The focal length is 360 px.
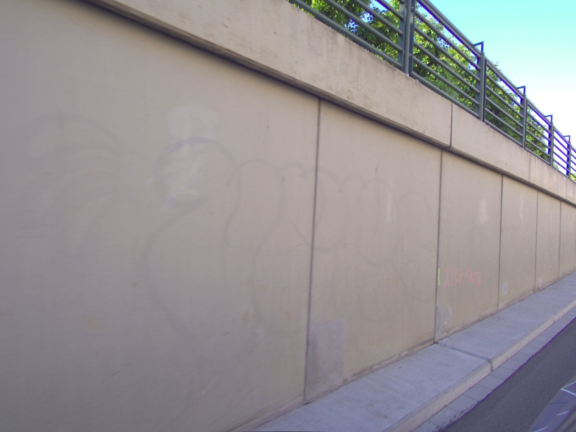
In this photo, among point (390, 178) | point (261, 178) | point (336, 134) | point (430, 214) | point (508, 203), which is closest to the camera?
point (261, 178)

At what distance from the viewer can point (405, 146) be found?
139 inches

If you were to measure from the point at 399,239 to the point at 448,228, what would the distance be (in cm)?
102

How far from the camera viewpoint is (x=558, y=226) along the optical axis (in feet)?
25.0

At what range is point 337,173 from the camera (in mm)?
2908

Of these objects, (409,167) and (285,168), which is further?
(409,167)

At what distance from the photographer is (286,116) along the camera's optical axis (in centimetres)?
254

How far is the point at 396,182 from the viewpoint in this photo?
344cm

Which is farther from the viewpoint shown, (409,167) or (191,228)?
(409,167)

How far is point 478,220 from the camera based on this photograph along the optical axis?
4.74 m

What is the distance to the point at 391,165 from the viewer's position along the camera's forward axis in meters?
3.42

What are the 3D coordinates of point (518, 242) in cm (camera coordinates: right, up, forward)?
(378, -42, 589)

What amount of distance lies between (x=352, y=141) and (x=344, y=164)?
21 centimetres

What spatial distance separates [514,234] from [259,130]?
5.13 metres

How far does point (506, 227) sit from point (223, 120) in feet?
16.4

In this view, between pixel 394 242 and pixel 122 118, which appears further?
pixel 394 242

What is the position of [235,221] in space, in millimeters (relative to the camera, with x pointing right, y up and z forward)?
(-338, -36, 2280)

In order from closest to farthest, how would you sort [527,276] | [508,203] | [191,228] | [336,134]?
[191,228]
[336,134]
[508,203]
[527,276]

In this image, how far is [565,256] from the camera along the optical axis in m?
8.20

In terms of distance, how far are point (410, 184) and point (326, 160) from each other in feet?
4.03

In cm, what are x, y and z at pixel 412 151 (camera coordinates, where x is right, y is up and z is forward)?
(126, 63, 364)

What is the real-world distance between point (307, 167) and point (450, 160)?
233 centimetres

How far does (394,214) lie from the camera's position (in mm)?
3427
